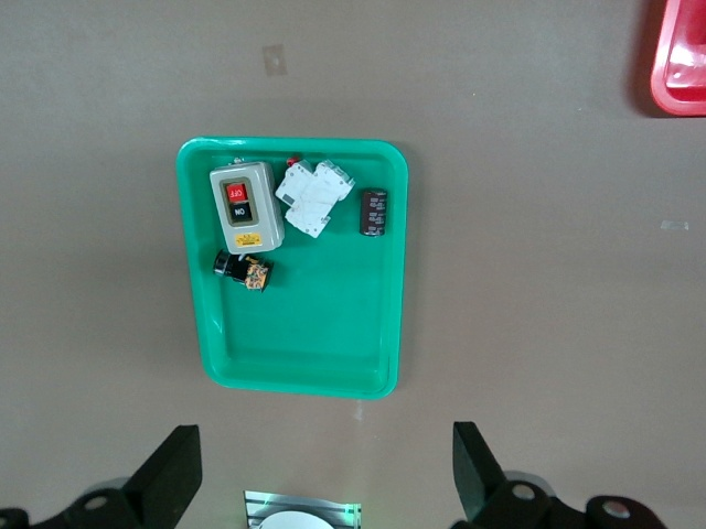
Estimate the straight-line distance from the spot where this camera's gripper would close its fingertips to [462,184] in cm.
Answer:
38.0

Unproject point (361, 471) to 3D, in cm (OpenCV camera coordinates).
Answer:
(0.7, 31.2, 65.6)

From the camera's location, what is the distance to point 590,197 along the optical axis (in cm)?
47.4

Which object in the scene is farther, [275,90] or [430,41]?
[275,90]

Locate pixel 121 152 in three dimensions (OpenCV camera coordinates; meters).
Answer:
(-0.284, -0.142, 0.514)

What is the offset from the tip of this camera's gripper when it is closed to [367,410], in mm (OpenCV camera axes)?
(27, 141, 449)

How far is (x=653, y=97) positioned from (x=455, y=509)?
61.6 cm

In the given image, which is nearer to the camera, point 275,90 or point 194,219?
point 275,90

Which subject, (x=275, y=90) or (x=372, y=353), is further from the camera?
(x=372, y=353)

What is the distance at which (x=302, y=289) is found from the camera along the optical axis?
55.1cm

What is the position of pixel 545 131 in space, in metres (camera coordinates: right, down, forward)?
(0.202, -0.147, 0.454)

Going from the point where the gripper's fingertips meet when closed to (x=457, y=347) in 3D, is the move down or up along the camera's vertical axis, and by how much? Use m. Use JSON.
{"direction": "down", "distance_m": 0.041}

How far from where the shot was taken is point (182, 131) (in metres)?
0.50

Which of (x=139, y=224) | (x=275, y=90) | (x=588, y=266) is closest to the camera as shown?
(x=275, y=90)

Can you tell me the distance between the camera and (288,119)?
47.8 centimetres

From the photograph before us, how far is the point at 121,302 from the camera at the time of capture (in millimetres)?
593

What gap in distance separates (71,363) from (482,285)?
61.1 centimetres

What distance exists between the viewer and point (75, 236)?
563mm

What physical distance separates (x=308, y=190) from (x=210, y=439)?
17.39 inches

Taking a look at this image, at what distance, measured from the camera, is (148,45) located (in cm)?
46.6

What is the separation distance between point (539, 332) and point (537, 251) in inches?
4.28

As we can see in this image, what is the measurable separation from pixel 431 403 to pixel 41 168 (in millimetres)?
596

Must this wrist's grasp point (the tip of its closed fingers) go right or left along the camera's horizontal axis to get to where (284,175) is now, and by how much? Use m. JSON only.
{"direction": "left", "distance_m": 0.074}

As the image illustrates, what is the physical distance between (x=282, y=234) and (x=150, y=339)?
27.1 centimetres

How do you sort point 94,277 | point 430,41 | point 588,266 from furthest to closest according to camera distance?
point 94,277, point 588,266, point 430,41

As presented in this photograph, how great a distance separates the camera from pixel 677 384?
0.54 meters

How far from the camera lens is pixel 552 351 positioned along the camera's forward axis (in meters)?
0.55
